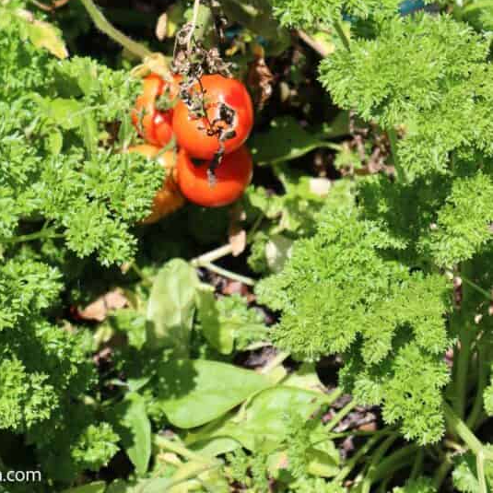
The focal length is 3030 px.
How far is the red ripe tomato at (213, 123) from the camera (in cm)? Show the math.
Edges: (211, 74), (211, 160)
Real size: about 5.9 cm
Size in pixels = 160 - 74 = 86 px
Distance = focal length * real size / size in pixels = 3030 * 5.9 / 86 = 207.9 cm
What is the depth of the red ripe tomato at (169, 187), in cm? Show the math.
Edges: (142, 143), (156, 222)
Real size: about 5.7 cm
Size in pixels = sqrt((156 - 142)^2 + (222 - 143)^2) = 80 px
Distance = focal length * real size / size in pixels = 3030 * 5.7 / 80 = 215.9 cm
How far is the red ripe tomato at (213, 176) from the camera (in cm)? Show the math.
Edges: (174, 174), (252, 174)
Real size: about 5.5 cm
Size in pixels = 252 - 174 = 78 px
Distance = focal length * real size / size in pixels = 3030 * 5.5 / 78 = 213.7 cm
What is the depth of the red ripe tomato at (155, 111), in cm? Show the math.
Edges: (153, 72), (151, 146)
Real size: about 5.2 cm
Size in pixels = sqrt((153 - 151)^2 + (146 - 72)^2) = 74 px
Distance = focal length * real size / size in pixels = 3030 * 5.2 / 74 = 212.9 cm
